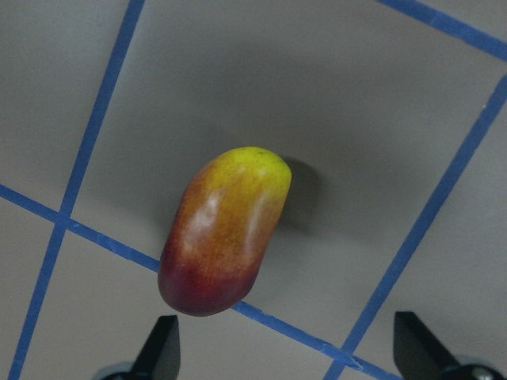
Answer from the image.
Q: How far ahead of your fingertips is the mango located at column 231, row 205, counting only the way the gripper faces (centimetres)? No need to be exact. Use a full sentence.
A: The fingertips would draw level with the mango located at column 231, row 205 after a forward move of 5 centimetres.
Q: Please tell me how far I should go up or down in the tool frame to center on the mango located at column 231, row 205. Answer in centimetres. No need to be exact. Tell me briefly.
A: You'd move 4 centimetres up.
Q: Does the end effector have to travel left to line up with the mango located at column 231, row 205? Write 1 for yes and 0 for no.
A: 1
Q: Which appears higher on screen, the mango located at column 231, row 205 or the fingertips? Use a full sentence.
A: In the picture, the mango located at column 231, row 205 appears higher than the fingertips.
